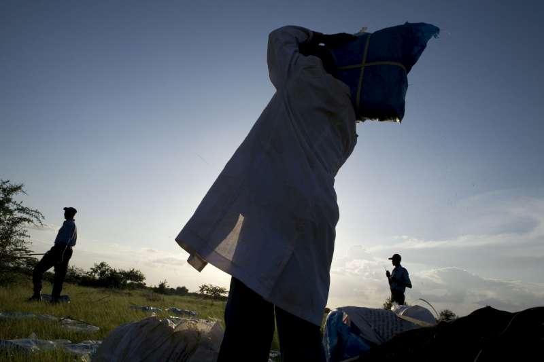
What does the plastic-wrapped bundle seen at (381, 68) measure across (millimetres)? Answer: 378
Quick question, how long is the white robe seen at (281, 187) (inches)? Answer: 41.9
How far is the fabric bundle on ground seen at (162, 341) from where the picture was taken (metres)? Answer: 2.210
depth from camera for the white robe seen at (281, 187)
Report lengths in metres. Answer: 1.474
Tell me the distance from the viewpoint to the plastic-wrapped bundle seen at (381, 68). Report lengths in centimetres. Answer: 162.0
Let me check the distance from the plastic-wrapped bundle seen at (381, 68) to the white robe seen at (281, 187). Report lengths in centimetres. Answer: 68.2
